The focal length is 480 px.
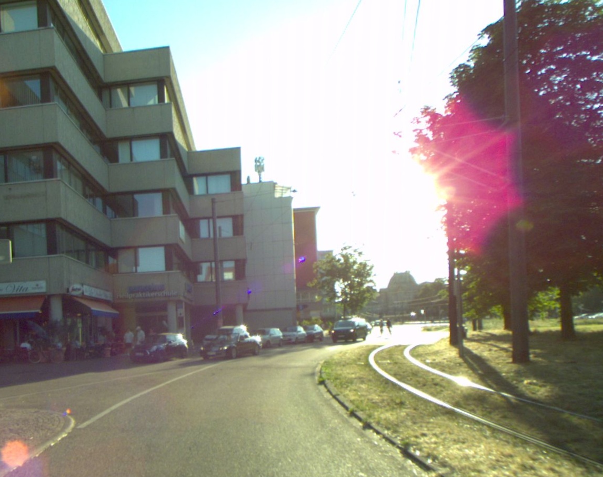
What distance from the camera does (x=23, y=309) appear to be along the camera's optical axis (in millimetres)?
21539

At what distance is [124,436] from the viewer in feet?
22.1

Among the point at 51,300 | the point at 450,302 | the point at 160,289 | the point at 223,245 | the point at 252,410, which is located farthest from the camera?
the point at 223,245

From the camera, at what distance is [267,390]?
39.5 ft

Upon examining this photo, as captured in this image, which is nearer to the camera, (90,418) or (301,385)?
(90,418)

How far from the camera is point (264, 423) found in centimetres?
794

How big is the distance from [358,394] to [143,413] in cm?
509

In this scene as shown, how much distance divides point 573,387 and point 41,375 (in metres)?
17.3

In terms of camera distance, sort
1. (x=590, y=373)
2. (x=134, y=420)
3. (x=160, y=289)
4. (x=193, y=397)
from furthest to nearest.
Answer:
1. (x=160, y=289)
2. (x=590, y=373)
3. (x=193, y=397)
4. (x=134, y=420)

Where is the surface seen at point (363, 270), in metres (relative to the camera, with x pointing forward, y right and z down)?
(76.07, 8.28, 5.04)

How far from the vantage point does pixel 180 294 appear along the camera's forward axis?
3364 cm

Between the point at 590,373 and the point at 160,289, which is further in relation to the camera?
the point at 160,289

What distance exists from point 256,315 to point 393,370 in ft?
135

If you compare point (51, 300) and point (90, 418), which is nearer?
point (90, 418)

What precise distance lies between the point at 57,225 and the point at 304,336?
25.3 metres

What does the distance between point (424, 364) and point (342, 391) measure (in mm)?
7925

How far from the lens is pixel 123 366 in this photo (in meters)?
21.1

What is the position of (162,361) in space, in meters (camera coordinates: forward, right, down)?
(22.74, -6.99, 6.02)

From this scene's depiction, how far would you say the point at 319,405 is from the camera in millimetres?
9838

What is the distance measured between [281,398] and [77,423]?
485 cm

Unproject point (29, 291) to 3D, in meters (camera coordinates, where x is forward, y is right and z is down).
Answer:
(21.92, -13.79, 2.38)

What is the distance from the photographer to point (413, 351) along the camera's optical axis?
83.8 ft

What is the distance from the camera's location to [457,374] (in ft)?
49.2
